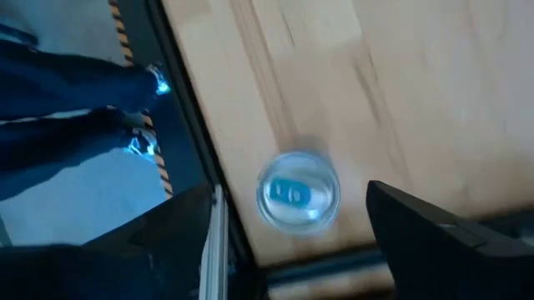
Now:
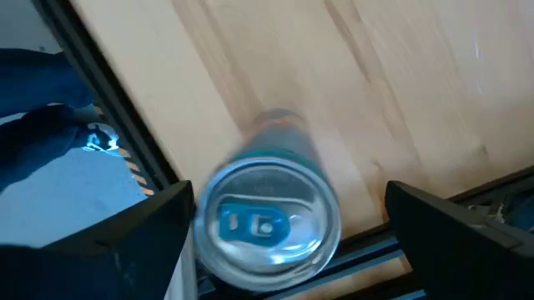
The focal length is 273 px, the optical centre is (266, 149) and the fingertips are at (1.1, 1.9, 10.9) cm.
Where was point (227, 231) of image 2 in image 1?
[274, 193]
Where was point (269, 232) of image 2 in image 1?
[297, 199]
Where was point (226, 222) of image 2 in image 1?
[274, 189]
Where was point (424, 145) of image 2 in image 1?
[419, 180]
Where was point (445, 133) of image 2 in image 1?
[436, 173]
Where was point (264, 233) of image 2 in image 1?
[295, 199]
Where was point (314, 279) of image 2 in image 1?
[318, 275]
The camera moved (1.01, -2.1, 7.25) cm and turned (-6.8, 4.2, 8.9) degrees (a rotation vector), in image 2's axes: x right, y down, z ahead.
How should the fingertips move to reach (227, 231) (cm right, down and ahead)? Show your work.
In image 1: (274, 193)
Lens distortion: small
Without the rotation = (274, 193) rotated by (6.8, -4.2, -8.9) degrees = (258, 160)
Disparity in y = 160 - 231 = -71 px
Pixels from centre = 160 - 149 = 11 px
Depth = (focal length × move down - pixels from centre × move ahead) / disparity = (273 × (-2.1) - 11 × 7.25) / (-71) = (-573.3 - 79.75) / (-71) = -653.05 / (-71) = 9.2 cm
Right of the camera = (x - centre x) × depth / focal length = (227 - 266) × 9.2 / 273 = -1.3 cm
Down from the camera = (y - centre y) × depth / focal length = (231 - 149) × 9.2 / 273 = 2.8 cm
Offset = (right, down, depth) - fingertips = (-1.3, 2.8, 9.2) - (1.1, 1.9, 10.9) = (-2.4, 0.9, -1.7) cm
Is that point where the fingertips would close? maybe
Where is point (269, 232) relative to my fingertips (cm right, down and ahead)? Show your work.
In image 1: (297, 199)
Lens distortion: small
Without the rotation = (297, 199) rotated by (6.8, -4.2, -8.9) degrees = (281, 162)
Disparity in y = 162 - 232 = -70 px
Pixels from centre = 162 - 149 = 13 px
Depth = (focal length × move down - pixels from centre × move ahead) / disparity = (273 × (-2.1) - 13 × 7.25) / (-70) = (-573.3 - 94.25) / (-70) = -667.55 / (-70) = 9.5 cm
Right of the camera = (x - centre x) × depth / focal length = (269 - 266) × 9.5 / 273 = 0.1 cm
Down from the camera = (y - centre y) × depth / focal length = (232 - 149) × 9.5 / 273 = 2.9 cm
Offset = (right, down, depth) - fingertips = (0.1, 2.9, 9.5) - (1.1, 1.9, 10.9) = (-1.0, 1.0, -1.4) cm
Is that point where the fingertips would close? yes
